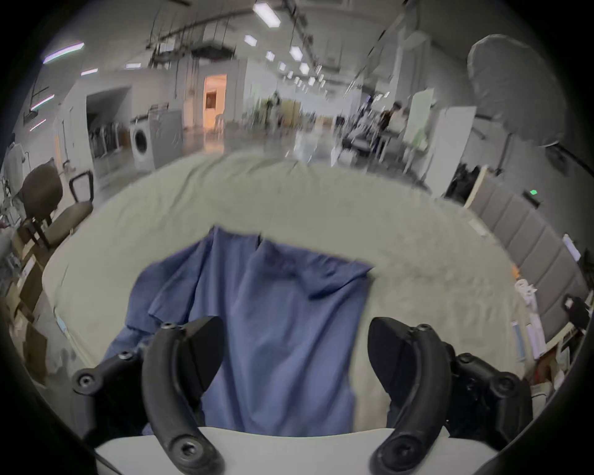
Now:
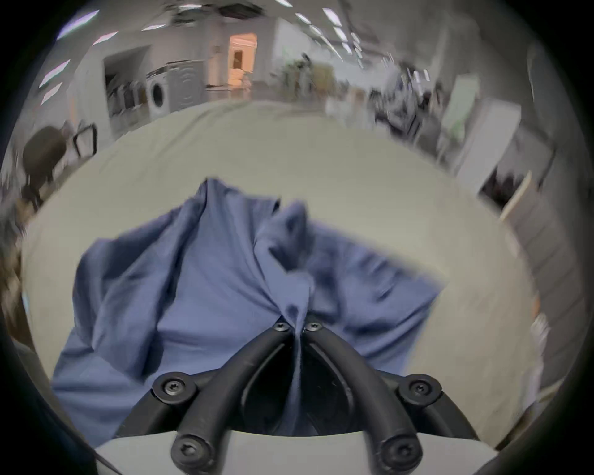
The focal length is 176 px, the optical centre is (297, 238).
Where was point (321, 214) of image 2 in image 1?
[287, 243]
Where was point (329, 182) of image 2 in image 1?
[292, 221]
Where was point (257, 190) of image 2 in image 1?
[247, 233]
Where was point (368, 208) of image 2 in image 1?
[320, 234]
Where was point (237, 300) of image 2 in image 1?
[245, 292]
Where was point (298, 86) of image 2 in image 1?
[268, 124]
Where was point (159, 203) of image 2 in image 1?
[184, 245]
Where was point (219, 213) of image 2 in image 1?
[228, 249]
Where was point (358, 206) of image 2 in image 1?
[312, 234]
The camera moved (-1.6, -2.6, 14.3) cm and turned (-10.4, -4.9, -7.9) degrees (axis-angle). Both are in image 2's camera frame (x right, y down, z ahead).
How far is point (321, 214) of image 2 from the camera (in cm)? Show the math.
Match in image 1: (287, 243)
Lens distortion: small
With the camera's turn undone = (287, 243) rotated by (10.4, 4.9, 7.9) degrees = (304, 211)
Parallax in x = 304 - 321 = -17 px
Pixels from centre = 304 - 297 = 7 px
Depth = (focal length · move right - pixels from centre · move ahead) / parallax = (176 · (-1.6) - 7 · 14.3) / (-17) = (-281.6 - 100.1) / (-17) = -381.7 / (-17) = 22.5 cm
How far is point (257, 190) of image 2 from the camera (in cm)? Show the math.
Match in image 1: (247, 233)
Lens distortion: small
With the camera's turn undone = (247, 233) rotated by (10.4, 4.9, 7.9) degrees = (265, 195)
Parallax in x = 265 - 257 = 8 px, too small to triangulate
Depth ≈ 23.2 cm
